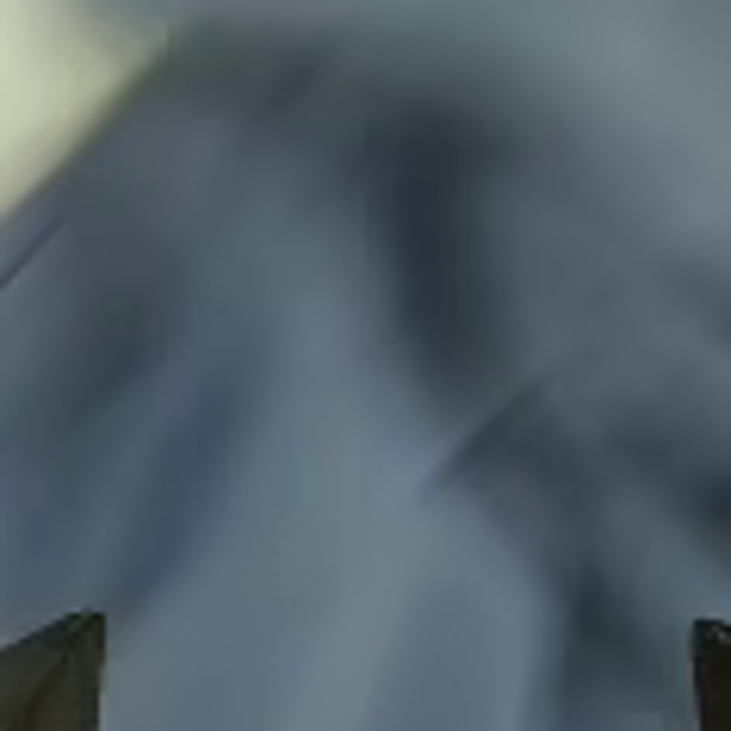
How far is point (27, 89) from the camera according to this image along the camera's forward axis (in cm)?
26.9

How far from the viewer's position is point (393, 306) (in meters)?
0.310

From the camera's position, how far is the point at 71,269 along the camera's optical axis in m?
0.280

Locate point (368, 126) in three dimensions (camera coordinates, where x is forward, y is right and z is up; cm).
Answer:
(30.0, 0.1, 4.8)

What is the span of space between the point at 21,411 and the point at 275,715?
8.8cm

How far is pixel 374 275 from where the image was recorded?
307mm

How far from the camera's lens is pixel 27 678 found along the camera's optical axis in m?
0.103

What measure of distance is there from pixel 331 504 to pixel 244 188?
0.226 feet

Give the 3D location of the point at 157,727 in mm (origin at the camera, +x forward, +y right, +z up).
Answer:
(307, -43, -75)

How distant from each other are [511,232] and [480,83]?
3.2 centimetres

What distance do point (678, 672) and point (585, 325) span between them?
0.095m

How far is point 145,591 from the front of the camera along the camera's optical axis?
0.300 metres

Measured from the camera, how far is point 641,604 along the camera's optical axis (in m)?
0.353

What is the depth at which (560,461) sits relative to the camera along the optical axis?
335 millimetres

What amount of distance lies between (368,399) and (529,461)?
0.044 meters

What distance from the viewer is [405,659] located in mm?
328

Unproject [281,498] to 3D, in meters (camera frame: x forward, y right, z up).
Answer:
(0.308, -0.017, -0.028)

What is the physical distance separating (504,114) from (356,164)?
1.40 inches
